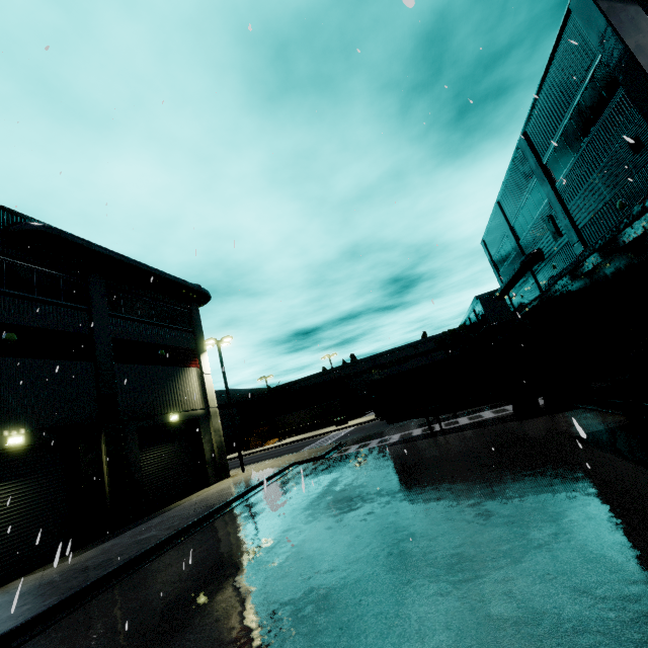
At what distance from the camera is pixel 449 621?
3.88m

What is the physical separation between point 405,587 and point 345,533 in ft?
9.64

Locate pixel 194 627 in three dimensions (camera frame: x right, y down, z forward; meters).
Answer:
(-2.14, 5.02, 5.36)

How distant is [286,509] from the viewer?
10953 mm

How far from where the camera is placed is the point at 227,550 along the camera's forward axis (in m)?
8.63

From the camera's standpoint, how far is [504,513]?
6.17 metres

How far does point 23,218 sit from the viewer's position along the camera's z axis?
15.4m

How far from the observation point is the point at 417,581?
15.9 ft

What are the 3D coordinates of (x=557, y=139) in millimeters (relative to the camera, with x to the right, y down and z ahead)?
(12200, -9660, 16938)

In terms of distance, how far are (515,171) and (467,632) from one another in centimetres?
2627

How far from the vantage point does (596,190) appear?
15.4 metres

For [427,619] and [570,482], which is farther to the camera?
[570,482]

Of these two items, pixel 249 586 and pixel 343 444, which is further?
pixel 343 444

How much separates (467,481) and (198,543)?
822 centimetres

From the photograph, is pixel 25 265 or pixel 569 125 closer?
pixel 25 265

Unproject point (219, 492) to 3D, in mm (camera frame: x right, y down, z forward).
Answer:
(-5514, 8870, 17047)

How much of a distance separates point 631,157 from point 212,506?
22.3 metres

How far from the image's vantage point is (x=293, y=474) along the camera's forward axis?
1775 centimetres

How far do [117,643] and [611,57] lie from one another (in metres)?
21.8

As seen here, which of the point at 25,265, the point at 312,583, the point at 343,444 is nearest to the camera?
the point at 312,583

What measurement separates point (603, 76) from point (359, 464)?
19.1 m

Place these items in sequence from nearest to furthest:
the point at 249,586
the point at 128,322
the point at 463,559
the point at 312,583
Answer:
1. the point at 463,559
2. the point at 312,583
3. the point at 249,586
4. the point at 128,322

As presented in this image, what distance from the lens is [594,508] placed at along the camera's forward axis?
5.43 metres
